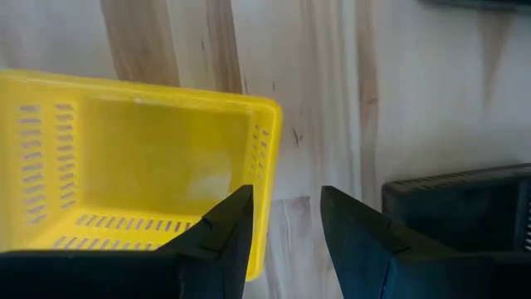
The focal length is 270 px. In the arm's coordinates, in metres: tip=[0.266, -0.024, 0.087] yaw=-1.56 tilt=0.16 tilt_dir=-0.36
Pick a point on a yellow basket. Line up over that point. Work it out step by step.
Yellow basket: pixel (126, 154)
Where the gripper would land: (280, 169)
Offset right in the picture ≈ -0.111 m
Offset up in the picture ≈ 0.000 m
Picture right, in the arm's axes = (cos(yaw), sin(yaw)) = (cos(-1.56), sin(-1.56)) = (0.011, -1.000)
Picture up, in the arm's axes = (-sin(yaw), cos(yaw)) = (1.000, 0.011)
Move = offset right · picture right + offset up · picture up = -0.111 · (0.011, -1.000) + 0.000 · (1.000, 0.011) = (-0.001, 0.111) m
Goal = tip + move = (0.266, -0.024) + (-0.001, 0.111) = (0.265, 0.087) m
Distance to move = √((-0.001)² + 0.111²) = 0.111 m
Already lined up (within 0.02 m)? 0.111 ≥ 0.02, so no
